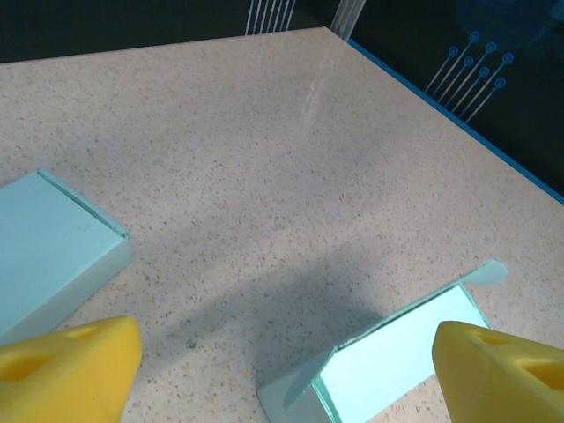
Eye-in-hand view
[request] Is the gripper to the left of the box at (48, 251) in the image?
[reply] no
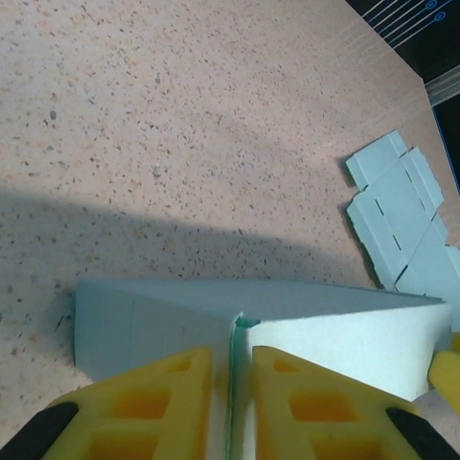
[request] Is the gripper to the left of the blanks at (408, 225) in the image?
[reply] yes
